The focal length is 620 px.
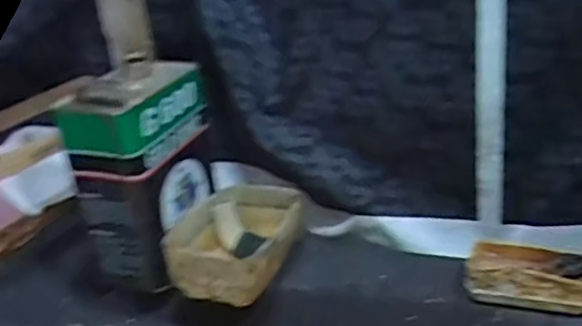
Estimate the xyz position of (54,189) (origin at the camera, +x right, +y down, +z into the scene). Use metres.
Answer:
(-0.377, 0.042, 0.994)

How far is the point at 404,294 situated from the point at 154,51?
59.3 centimetres

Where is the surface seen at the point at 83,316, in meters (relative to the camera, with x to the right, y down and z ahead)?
(-0.260, 0.193, 0.780)

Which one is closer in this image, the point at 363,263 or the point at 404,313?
the point at 404,313

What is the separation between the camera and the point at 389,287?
0.709 metres

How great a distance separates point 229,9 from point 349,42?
0.683 ft

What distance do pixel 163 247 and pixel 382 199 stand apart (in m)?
0.372

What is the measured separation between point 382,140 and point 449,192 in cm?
12.4

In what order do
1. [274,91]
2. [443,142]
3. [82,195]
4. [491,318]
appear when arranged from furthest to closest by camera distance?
[274,91] → [443,142] → [82,195] → [491,318]

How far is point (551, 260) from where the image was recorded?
0.671 metres

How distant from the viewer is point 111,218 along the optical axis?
2.403ft

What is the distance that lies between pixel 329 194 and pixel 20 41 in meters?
0.619

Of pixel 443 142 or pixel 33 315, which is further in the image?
pixel 443 142

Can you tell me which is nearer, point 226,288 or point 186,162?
point 226,288

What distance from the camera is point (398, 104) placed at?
903mm

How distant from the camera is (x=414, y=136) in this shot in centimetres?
91.0

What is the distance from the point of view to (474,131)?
87.5 centimetres

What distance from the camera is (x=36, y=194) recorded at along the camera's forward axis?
3.293 feet

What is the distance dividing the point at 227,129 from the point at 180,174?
26.7 cm

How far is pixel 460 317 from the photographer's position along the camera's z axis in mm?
671

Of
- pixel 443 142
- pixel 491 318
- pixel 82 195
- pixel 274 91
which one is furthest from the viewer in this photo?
pixel 274 91

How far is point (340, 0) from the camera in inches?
34.99

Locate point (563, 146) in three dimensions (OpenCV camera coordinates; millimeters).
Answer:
(382, -23, 871)
